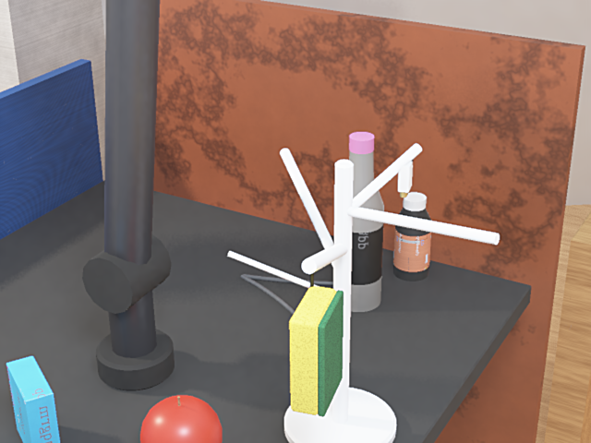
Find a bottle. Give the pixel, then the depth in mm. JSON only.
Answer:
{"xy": [412, 242], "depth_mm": 1341}

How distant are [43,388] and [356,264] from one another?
1.418 feet

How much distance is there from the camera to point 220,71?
1564mm

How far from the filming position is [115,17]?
0.957m

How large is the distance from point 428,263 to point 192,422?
49.2cm

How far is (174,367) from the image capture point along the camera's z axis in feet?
3.882

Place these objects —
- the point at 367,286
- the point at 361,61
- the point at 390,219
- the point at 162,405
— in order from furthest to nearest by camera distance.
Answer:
the point at 361,61, the point at 367,286, the point at 162,405, the point at 390,219

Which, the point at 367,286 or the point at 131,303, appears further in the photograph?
the point at 367,286

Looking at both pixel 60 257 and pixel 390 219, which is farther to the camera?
pixel 60 257

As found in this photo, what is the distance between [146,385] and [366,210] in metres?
0.365

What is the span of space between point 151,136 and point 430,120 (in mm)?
513

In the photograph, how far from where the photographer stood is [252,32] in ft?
4.939

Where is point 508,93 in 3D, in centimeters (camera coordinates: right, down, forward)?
(28.3, -17.0, 134.2)

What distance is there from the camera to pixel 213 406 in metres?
1.124

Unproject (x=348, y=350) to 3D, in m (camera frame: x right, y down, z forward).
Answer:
(0.054, 0.132, 1.036)

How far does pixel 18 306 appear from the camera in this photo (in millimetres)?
1316

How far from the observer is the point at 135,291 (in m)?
1.088

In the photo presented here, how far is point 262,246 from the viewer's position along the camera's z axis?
1459 millimetres
